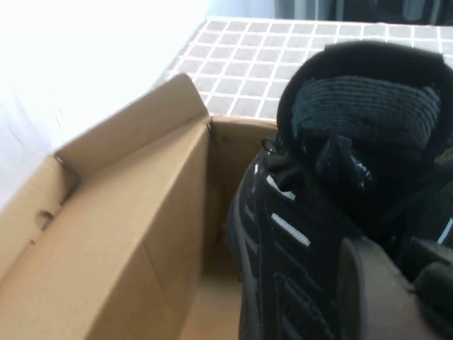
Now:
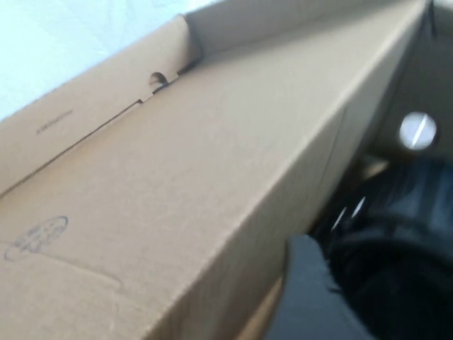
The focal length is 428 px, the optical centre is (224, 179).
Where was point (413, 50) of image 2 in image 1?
[216, 149]
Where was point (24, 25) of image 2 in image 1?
out of view
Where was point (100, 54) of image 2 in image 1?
out of view
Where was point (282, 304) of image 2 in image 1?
on the gripper
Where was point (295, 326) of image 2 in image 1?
on the gripper
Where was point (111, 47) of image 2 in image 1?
out of view
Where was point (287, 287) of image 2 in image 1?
on the gripper
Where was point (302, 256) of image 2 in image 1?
on the gripper
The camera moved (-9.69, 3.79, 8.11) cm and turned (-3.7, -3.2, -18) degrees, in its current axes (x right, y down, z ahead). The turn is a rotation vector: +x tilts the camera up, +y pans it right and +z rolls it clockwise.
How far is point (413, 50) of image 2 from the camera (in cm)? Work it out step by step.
Same point in image 1: (216, 149)
Lens distortion: small
Without the rotation = (216, 149) rotated by (3.7, 3.2, 18) degrees = (254, 124)
Shift in x = 254 - 413 = -159 px
Pixels from centre = 254 - 224 = 30 px
Depth = (focal length * move right - pixels from centre * move ahead) / shift = (428 * (-9.69) - 30 * 8.11) / (-159) = (-4147.32 - 243.3) / (-159) = -4390.62 / (-159) = 27.6 cm
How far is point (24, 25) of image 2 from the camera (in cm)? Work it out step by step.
Same point in image 1: out of view, so can't triangulate
Depth by eye: about 26.9 cm
